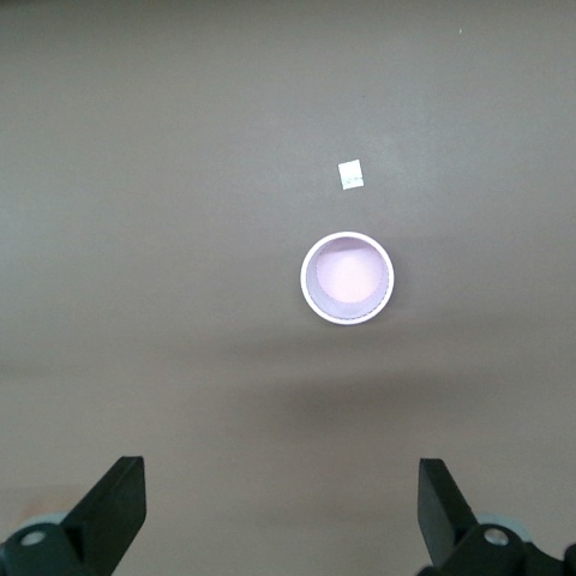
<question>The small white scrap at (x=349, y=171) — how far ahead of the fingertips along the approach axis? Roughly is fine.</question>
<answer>37 centimetres.</answer>
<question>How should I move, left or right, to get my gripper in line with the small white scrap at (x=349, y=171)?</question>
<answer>Right.</answer>
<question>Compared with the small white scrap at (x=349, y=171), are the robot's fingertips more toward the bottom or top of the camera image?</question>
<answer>Bottom.</answer>
